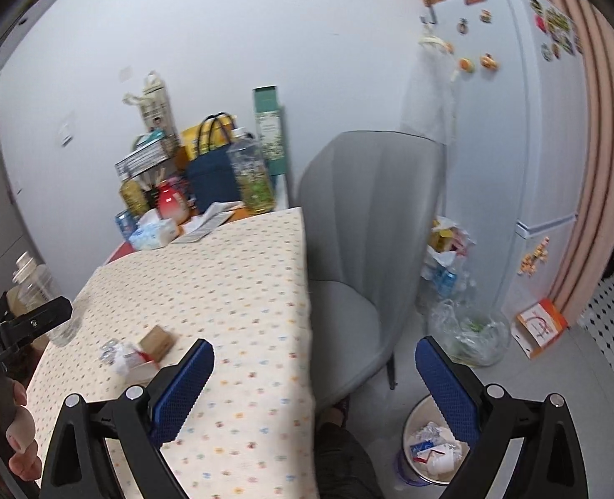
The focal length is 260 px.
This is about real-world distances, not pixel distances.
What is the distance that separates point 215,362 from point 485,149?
3.335ft

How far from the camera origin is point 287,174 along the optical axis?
104.1 cm

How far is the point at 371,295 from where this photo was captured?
711 mm

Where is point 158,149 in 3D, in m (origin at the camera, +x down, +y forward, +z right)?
(-0.387, 0.803, -0.563)

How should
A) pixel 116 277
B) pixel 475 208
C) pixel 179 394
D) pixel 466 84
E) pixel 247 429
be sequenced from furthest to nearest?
pixel 475 208 > pixel 466 84 > pixel 116 277 > pixel 247 429 > pixel 179 394

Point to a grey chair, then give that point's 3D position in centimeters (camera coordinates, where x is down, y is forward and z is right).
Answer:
[367, 239], at (-2.8, 68.1, 16.3)

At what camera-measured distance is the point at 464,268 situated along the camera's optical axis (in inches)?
38.82

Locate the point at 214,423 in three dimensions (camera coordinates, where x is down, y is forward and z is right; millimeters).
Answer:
(188, 219, -103)

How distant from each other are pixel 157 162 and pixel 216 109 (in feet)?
1.028

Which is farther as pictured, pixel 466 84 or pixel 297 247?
pixel 466 84

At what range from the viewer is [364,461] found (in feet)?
1.043

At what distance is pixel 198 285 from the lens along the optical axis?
44.5 centimetres

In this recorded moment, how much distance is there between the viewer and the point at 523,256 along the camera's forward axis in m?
0.666

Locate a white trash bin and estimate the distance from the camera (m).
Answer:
(431, 448), 0.485 m

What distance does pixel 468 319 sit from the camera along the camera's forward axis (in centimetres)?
85.9

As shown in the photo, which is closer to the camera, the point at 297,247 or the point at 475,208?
the point at 297,247

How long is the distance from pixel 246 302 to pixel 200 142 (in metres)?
0.560

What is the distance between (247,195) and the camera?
0.647 m

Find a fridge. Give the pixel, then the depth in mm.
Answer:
(512, 146), 573 mm

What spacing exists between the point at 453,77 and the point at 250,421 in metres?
1.073
